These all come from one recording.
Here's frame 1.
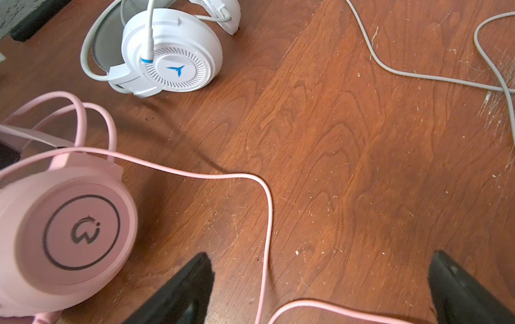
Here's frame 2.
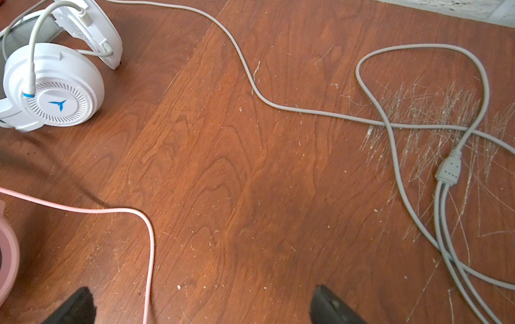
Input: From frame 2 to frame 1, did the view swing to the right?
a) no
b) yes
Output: a) no
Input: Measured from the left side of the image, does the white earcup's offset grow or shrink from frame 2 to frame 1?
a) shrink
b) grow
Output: b) grow
